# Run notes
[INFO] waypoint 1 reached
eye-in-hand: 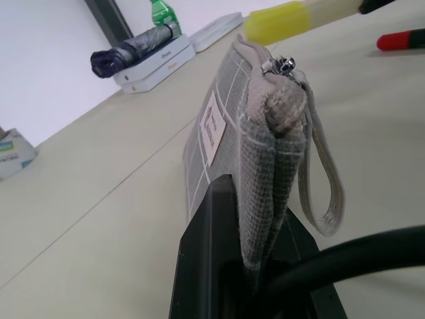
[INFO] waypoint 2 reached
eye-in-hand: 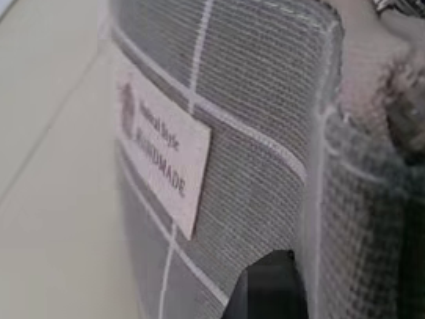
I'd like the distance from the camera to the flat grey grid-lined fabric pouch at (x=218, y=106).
116mm
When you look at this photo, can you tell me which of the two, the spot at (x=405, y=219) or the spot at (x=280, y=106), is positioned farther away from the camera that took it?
the spot at (x=280, y=106)
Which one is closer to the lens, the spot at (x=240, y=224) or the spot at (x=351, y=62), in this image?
the spot at (x=351, y=62)
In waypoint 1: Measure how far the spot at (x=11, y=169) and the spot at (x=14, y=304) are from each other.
359mm
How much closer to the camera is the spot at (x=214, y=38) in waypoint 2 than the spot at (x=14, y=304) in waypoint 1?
102mm
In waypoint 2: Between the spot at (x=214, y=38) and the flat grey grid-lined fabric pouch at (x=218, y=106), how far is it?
12mm
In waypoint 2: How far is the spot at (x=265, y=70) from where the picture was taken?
99mm
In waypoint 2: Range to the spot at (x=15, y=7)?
667mm
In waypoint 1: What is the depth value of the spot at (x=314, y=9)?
226mm
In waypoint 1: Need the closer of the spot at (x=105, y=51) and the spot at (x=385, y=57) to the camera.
the spot at (x=385, y=57)
